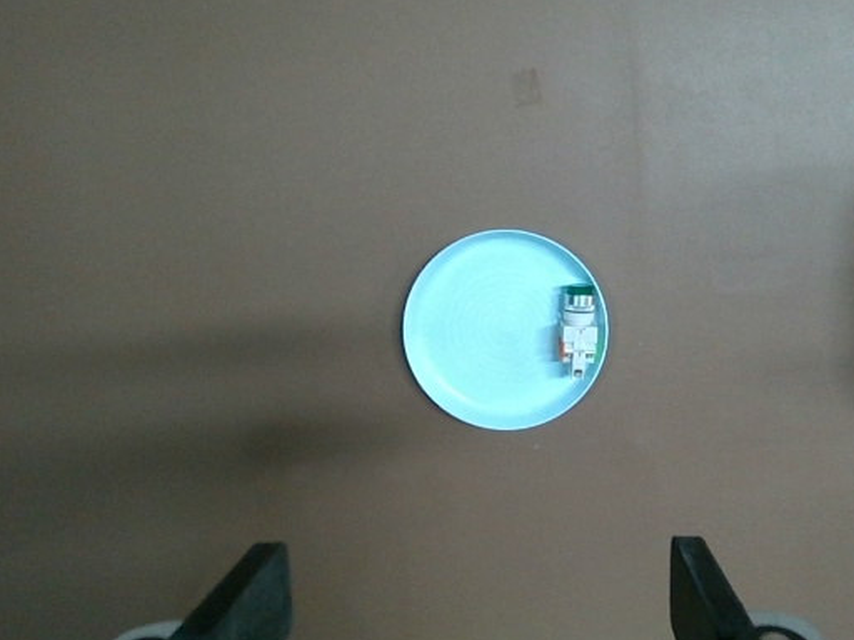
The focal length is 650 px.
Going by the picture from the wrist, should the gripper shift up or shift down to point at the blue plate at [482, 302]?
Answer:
The gripper should go up.
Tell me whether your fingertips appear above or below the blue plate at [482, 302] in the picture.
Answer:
The fingertips appear below the blue plate at [482, 302] in the picture.
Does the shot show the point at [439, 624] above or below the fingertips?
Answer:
The point at [439, 624] appears below the fingertips in the shot.
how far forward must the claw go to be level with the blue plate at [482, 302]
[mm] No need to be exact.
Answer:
Estimated 431 mm.
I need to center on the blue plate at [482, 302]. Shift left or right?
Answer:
I'd say left.
